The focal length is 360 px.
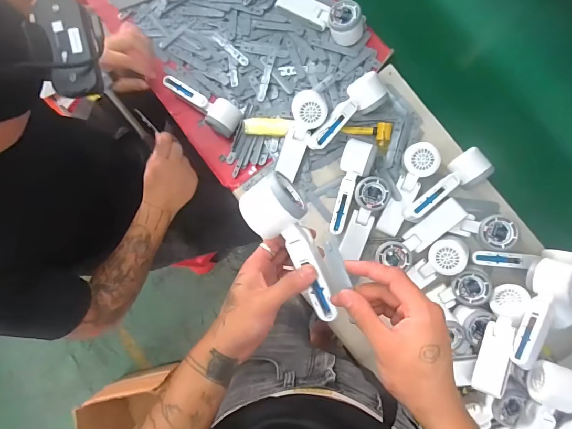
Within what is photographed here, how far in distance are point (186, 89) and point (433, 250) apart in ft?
1.75

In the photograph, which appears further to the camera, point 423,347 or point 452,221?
point 452,221

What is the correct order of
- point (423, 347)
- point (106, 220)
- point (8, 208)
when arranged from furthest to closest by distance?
point (106, 220)
point (8, 208)
point (423, 347)

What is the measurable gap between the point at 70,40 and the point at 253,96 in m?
0.36

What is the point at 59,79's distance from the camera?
1.257 feet

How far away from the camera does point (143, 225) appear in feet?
2.10

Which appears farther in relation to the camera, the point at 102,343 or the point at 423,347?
the point at 102,343

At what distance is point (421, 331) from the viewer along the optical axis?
1.042ft

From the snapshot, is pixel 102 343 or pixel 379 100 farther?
pixel 102 343

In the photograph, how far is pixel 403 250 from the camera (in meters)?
0.60

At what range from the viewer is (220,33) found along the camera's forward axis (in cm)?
70.8

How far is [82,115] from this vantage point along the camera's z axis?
2.742 ft

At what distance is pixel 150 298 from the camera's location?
1545 millimetres

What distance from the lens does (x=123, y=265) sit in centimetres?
62.9

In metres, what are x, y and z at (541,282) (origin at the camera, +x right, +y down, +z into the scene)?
(0.382, 0.101, 0.542)

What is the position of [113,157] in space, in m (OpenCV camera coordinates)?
(-0.390, -0.129, 0.820)

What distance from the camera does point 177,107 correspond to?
71.4 centimetres

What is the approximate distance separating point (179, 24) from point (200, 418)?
709 mm

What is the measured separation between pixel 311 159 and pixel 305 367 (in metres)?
0.36

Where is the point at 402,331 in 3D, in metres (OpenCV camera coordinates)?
(0.105, 0.106, 0.328)

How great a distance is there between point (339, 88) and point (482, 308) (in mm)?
450

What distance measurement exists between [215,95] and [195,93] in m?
0.04

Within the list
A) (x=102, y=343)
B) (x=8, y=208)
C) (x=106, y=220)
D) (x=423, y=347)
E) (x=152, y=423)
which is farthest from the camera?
(x=102, y=343)
